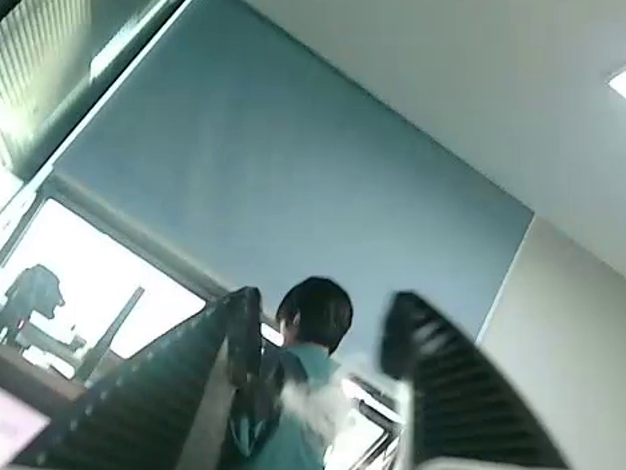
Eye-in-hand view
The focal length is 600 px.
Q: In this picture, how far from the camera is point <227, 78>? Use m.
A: Approx. 2.17 meters.
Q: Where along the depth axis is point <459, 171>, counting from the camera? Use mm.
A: Approx. 2338 millimeters.
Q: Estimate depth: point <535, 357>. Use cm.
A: Approx. 241 centimeters.
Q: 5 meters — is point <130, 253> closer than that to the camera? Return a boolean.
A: True
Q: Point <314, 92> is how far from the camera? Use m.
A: Approx. 2.24 meters.
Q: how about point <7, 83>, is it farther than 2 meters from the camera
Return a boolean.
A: False
